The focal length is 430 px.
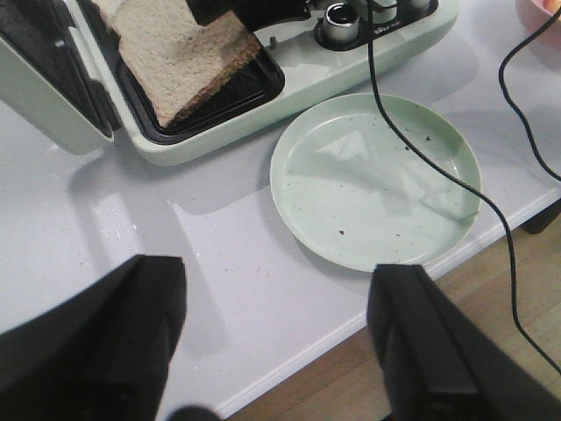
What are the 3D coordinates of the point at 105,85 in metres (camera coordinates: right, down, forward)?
(-0.153, -0.093, 0.379)

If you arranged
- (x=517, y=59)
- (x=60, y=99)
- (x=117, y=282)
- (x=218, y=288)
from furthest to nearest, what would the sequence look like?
1. (x=517, y=59)
2. (x=218, y=288)
3. (x=60, y=99)
4. (x=117, y=282)

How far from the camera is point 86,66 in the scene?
1.241 ft

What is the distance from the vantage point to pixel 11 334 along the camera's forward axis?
0.252 ft

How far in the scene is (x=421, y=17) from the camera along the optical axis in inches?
16.73

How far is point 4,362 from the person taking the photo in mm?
69

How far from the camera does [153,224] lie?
1.295ft

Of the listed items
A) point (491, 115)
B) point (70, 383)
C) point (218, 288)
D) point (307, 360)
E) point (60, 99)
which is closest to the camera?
point (70, 383)

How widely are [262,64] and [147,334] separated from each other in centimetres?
34.8

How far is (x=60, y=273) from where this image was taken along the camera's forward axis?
37.6 cm

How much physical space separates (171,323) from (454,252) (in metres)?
0.319

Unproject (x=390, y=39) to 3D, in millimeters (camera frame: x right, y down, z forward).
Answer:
(104, -146, 413)

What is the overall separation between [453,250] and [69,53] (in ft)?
1.136

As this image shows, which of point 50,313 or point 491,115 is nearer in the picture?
point 50,313

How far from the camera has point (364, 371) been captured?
976mm

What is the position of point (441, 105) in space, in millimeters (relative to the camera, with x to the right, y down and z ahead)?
(165, -89, 447)

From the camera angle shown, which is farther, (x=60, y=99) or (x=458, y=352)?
(x=60, y=99)

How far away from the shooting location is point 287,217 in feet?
1.261

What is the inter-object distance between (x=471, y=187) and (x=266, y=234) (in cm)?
18.4

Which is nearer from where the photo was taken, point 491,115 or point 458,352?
point 458,352

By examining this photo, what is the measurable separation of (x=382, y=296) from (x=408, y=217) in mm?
294

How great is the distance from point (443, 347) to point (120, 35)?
401 mm

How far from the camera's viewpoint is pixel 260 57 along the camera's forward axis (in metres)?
0.404
